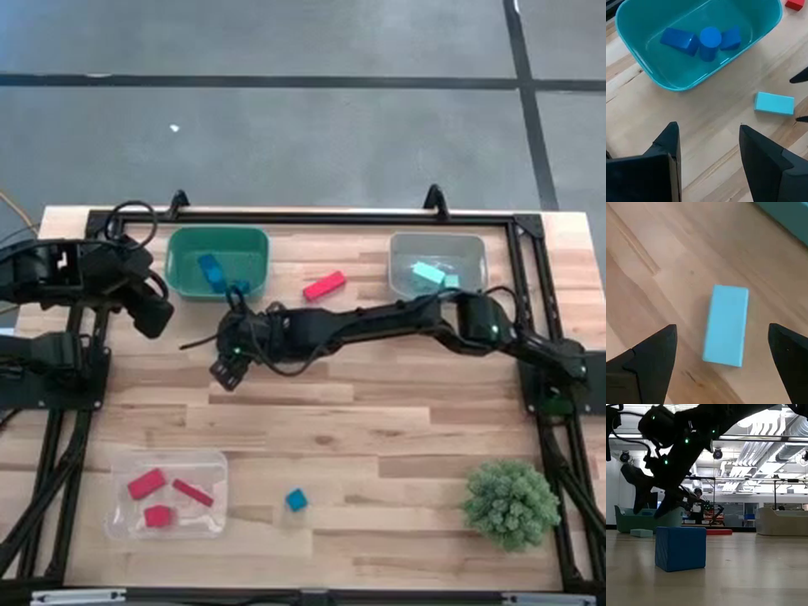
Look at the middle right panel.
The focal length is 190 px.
What's the physical length of the light teal bar block at pixel (x=725, y=325)? Answer in meters. Roughly is fine. 0.06
How far into the scene is the light teal bar block at pixel (x=725, y=325), counting from the camera? Answer in meters. Roughly is fine. 0.15
How wide is the light teal bar block at pixel (x=725, y=325), for grasping purposes? Answer in meters. Roughly is fine. 0.03
